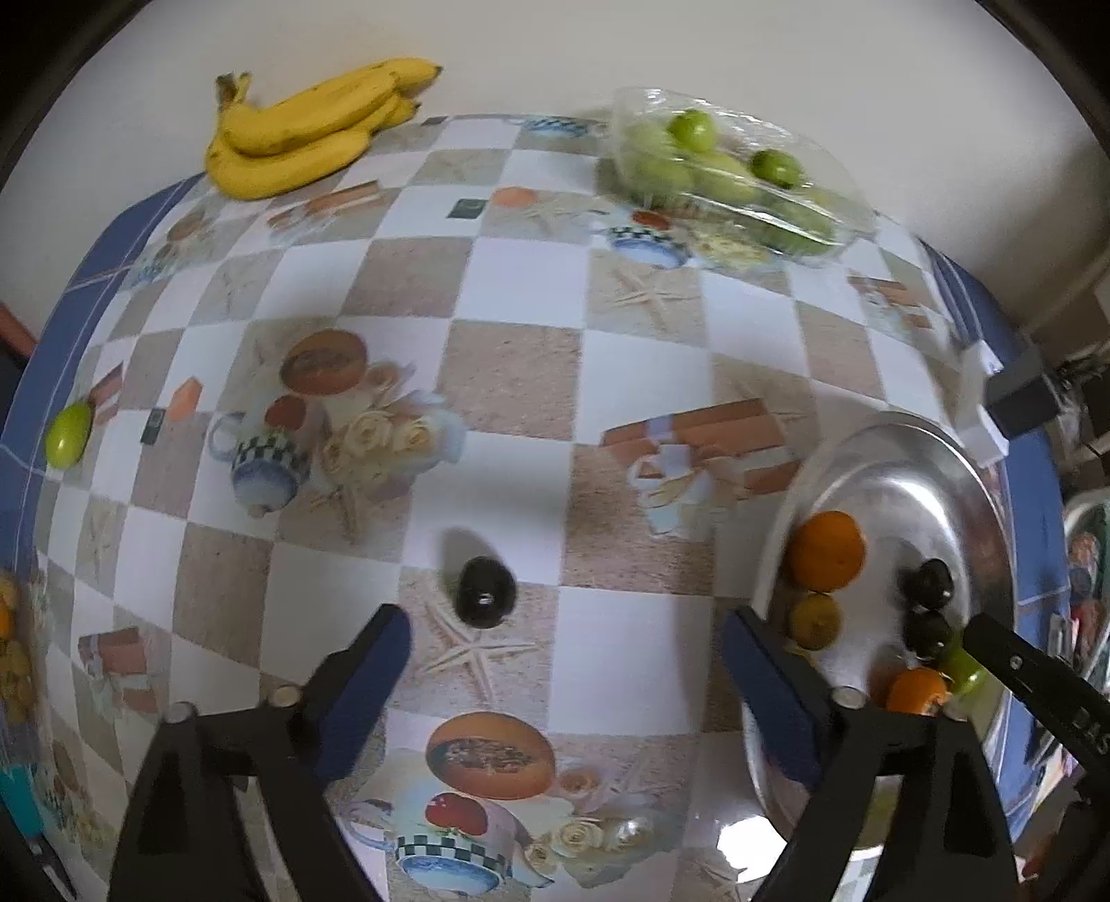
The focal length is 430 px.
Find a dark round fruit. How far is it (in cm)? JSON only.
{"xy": [483, 602], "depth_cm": 14.6}
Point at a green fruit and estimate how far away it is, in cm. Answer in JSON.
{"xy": [776, 167], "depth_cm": 23.1}
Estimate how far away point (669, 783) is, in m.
0.149
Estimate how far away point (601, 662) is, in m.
0.163
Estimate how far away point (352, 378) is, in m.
0.188
